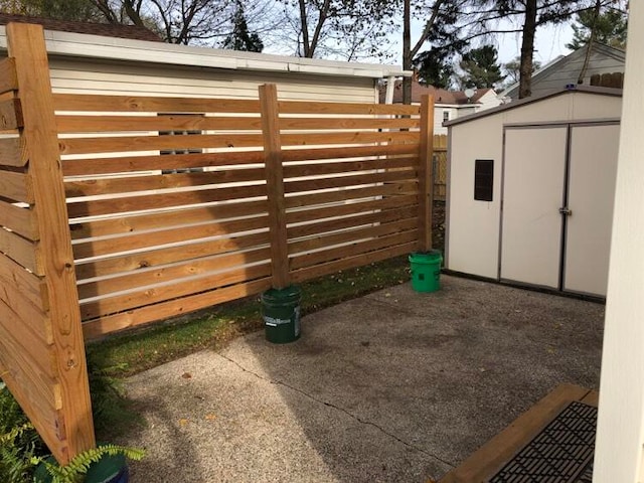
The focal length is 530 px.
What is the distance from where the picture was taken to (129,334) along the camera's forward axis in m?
5.52

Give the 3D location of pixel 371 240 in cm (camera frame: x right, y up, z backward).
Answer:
(67, 1, -708)

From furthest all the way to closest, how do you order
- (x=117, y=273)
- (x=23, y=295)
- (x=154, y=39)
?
(x=154, y=39)
(x=117, y=273)
(x=23, y=295)

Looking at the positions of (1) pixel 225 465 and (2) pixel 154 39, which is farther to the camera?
(2) pixel 154 39

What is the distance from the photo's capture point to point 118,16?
79.5 feet

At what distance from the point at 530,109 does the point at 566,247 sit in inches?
67.4

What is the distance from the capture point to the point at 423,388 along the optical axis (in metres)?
4.13

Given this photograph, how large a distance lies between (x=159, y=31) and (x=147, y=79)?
64.3 ft

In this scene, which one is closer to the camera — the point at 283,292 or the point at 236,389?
the point at 236,389

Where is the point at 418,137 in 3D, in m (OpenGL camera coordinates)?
(1.38, 1.49, -7.55)

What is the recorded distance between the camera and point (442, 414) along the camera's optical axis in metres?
3.74

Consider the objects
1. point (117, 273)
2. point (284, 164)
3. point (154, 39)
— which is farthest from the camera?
point (154, 39)

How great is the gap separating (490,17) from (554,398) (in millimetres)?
12065

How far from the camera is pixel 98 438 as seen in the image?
3.54 meters

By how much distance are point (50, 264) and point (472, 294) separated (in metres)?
5.12

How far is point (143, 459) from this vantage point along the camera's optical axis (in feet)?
10.8

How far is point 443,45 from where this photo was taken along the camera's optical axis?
14.6 metres

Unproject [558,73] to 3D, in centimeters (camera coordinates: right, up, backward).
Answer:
(890, 629, -1977)

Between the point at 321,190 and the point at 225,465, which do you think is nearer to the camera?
the point at 225,465

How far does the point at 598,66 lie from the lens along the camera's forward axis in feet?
59.7

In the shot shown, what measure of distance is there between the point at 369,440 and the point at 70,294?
204cm

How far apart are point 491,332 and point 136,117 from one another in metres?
3.94

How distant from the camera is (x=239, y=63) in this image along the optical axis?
292 inches
